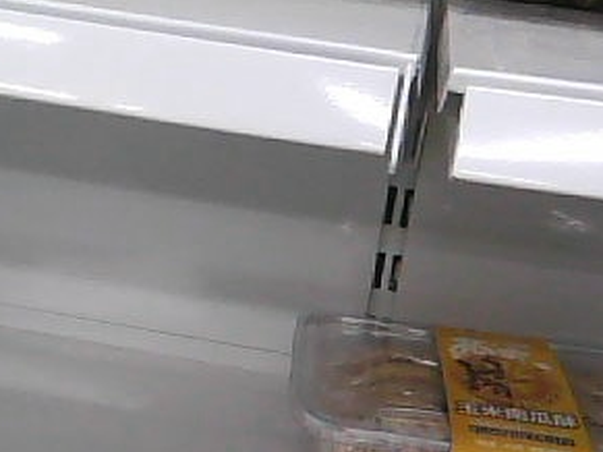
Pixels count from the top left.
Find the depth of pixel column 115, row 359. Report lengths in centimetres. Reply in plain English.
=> From the viewpoint of this photo, pixel column 115, row 359 is 76.1 cm away.
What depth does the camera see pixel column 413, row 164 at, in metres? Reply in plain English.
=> The camera is separated from pixel column 413, row 164 by 0.708 m.
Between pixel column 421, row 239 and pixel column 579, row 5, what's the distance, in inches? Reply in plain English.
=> The 3D distance between pixel column 421, row 239 and pixel column 579, row 5 comes to 8.6 in.
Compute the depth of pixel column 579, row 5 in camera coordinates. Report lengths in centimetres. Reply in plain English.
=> From the lens, pixel column 579, row 5 is about 55.4 cm away.
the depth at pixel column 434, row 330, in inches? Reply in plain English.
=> Pixel column 434, row 330 appears at a camera distance of 25.5 in.
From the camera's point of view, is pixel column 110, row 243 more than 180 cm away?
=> No.
